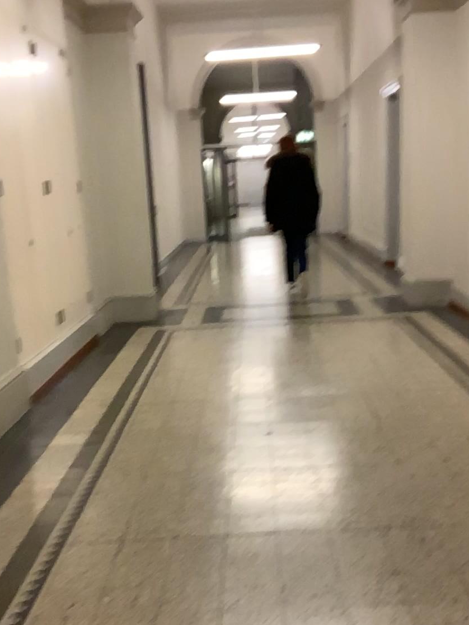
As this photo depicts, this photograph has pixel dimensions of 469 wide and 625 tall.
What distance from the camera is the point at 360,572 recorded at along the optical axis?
299cm

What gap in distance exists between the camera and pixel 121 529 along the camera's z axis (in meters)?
3.47

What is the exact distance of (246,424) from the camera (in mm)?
4853

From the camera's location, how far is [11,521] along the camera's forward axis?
3633 millimetres

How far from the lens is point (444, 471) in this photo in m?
3.94

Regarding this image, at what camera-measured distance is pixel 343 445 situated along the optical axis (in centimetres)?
441

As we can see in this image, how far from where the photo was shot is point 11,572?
123 inches
